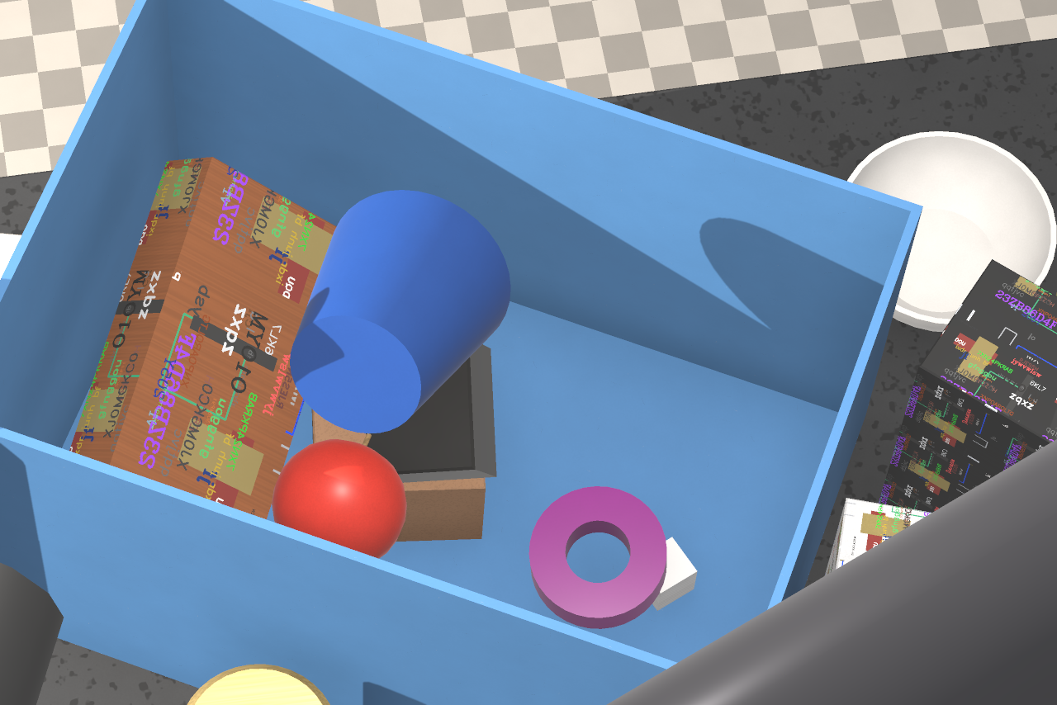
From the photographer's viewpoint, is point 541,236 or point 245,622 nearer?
point 245,622

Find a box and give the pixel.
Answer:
(978, 394)

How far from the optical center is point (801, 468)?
192.8cm

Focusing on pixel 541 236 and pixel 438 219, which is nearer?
pixel 438 219

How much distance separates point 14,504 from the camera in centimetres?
174.0

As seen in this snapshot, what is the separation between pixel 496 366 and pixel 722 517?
0.463 ft

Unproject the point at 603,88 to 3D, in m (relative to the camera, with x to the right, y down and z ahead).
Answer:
(0.057, -0.203, 2.914)

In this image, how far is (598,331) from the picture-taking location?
77.11 inches

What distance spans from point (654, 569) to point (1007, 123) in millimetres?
348

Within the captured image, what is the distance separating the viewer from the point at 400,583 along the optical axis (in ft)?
5.45

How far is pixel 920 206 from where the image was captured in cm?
175.0

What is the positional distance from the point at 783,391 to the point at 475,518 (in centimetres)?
18.1

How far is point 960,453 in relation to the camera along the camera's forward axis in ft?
5.88

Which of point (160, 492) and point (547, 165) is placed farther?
point (547, 165)

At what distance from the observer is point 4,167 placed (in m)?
2.86

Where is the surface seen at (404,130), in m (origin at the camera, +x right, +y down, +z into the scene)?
(-0.061, -0.108, 1.849)

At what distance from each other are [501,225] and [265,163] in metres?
0.13

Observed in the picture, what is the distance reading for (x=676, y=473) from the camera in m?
1.92
